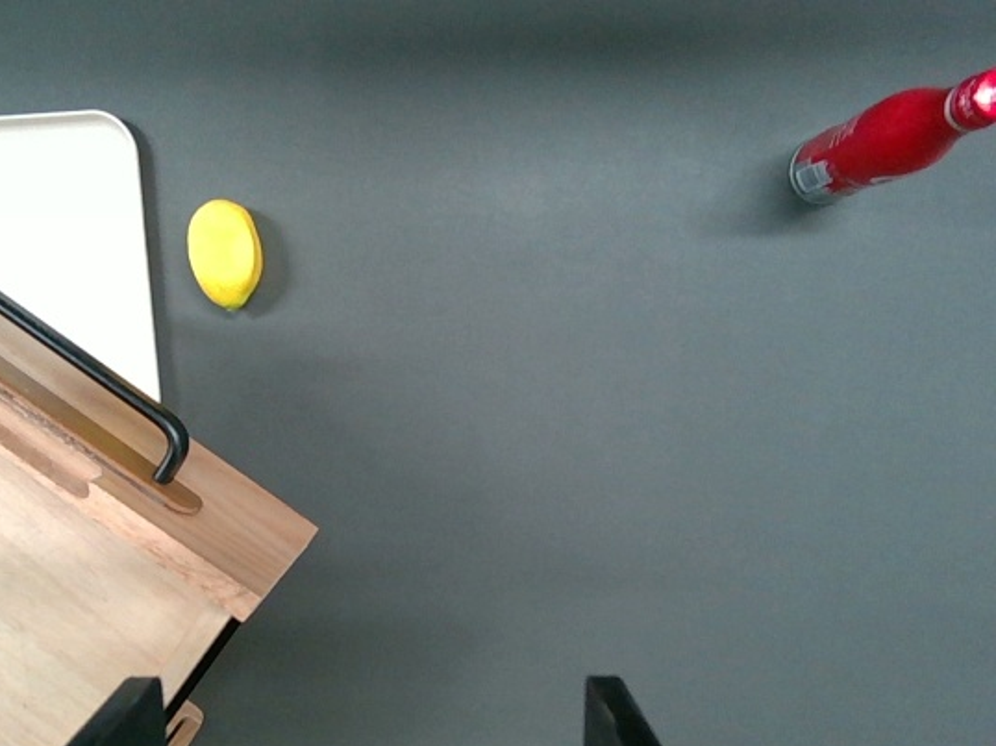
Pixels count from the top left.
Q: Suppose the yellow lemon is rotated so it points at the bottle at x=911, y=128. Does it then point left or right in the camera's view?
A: Right.
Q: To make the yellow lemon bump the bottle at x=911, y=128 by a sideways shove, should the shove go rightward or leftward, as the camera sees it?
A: Rightward.
